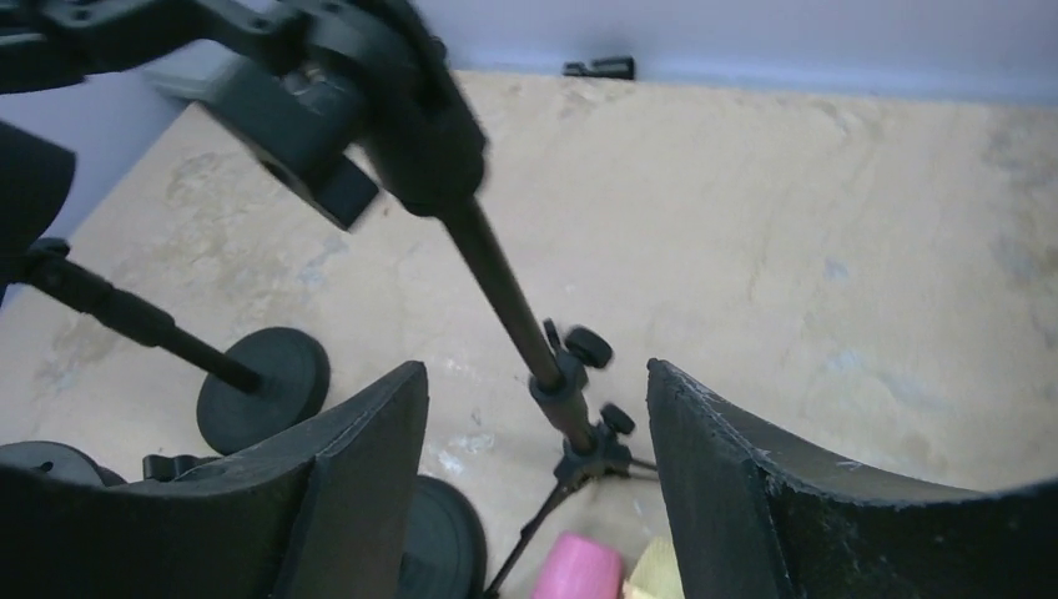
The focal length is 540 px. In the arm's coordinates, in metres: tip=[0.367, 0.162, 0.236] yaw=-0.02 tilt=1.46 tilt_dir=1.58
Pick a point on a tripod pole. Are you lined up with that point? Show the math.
Tripod pole: at (510, 300)
Going straight down, the gripper lands at: (613, 553)
Gap right in the image ≈ -0.003 m
Gap up in the image ≈ 0.026 m
Image right, in the arm's axes = (cos(yaw), sin(yaw)) = (cos(-0.02), sin(-0.02)) = (1.000, -0.020)
Image up, in the arm's axes = (-sin(yaw), cos(yaw)) = (0.020, 1.000)
Move = gap right × image right + gap up × image up = -0.003 × (1.000, -0.020) + 0.026 × (0.020, 1.000) = (-0.002, 0.026) m
New position = tip + move = (0.367, 0.162) + (-0.002, 0.026) = (0.365, 0.188) m
Length of the move = √((-0.002)² + 0.026²) = 0.026 m
Lined up (within 0.02 m)? 0.026 ≥ 0.02, so no
